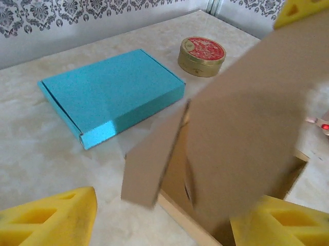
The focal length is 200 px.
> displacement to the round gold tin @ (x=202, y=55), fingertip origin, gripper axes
right by 0.080 metres / up by 0.019 metres / forward by 0.361 metres
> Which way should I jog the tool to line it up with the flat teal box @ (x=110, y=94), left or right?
left
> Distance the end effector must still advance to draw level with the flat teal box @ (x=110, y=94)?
approx. 0.226 metres
